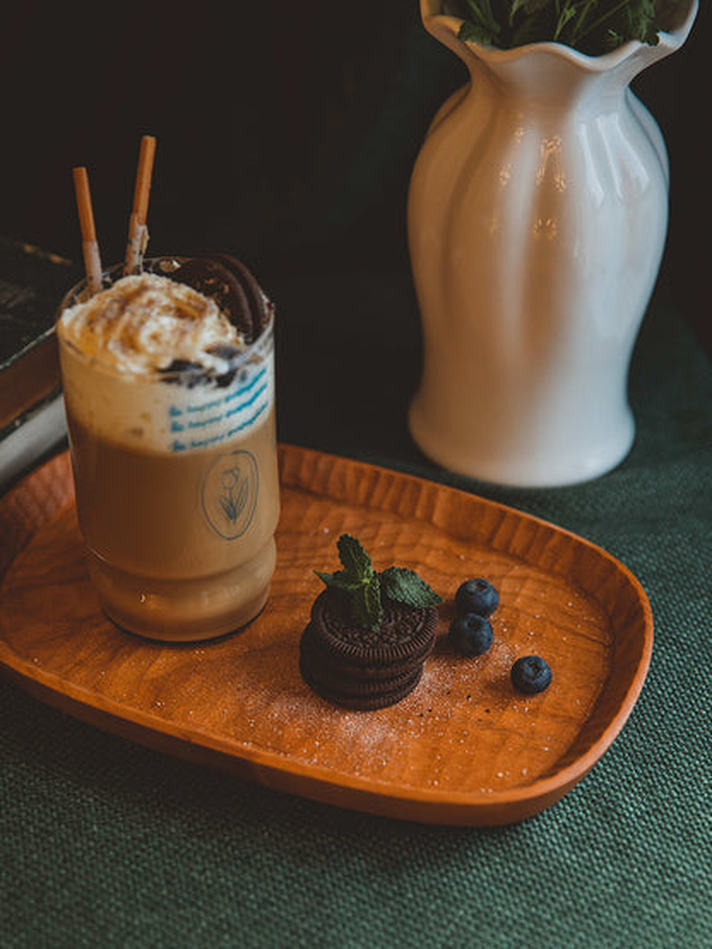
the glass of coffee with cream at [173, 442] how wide approx. 7.0 cm
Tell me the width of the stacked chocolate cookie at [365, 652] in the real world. approx. 4.7 cm
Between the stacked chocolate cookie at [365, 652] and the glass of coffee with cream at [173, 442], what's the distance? approx. 9.9 cm
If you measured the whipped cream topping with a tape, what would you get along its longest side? approx. 6.1 cm
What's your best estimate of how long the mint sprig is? approx. 4.4 cm
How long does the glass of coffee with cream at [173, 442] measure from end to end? approx. 13.2 cm
